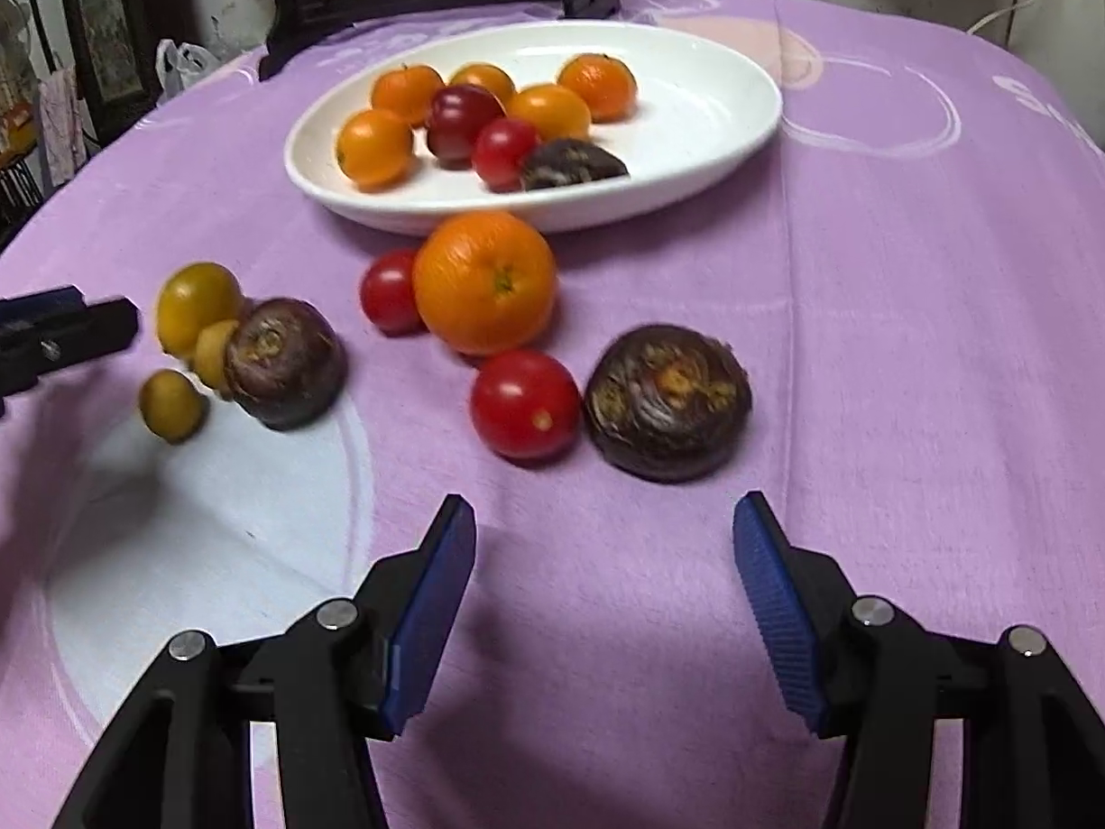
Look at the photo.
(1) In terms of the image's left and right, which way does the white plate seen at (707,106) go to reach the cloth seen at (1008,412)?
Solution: right
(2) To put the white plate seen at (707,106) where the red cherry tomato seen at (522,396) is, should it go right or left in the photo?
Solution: left
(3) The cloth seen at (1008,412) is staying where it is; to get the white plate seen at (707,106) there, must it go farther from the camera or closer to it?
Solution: closer
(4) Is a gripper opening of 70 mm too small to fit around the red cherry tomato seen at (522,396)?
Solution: No.
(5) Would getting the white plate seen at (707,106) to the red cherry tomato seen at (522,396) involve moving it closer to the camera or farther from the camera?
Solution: closer
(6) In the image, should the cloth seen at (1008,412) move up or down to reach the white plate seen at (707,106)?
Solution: up
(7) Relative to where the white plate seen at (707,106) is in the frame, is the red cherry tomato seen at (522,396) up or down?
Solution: down
